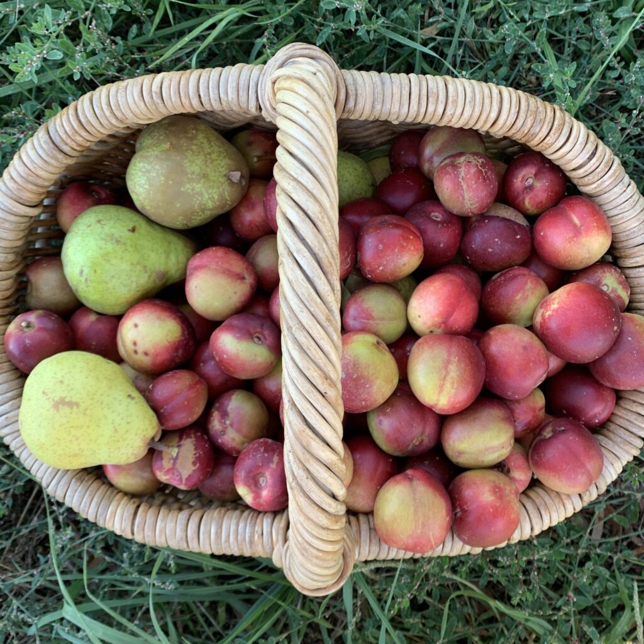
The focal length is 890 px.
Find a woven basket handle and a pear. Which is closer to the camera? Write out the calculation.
Woven basket handle: pixel (310, 314), depth ≈ 48.8 cm
Pear: pixel (83, 412), depth ≈ 55.7 cm
Comparison: 48.8 < 55.7
Closer to the camera: woven basket handle
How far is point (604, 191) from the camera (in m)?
0.604
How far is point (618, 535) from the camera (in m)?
0.701
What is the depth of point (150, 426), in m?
0.575
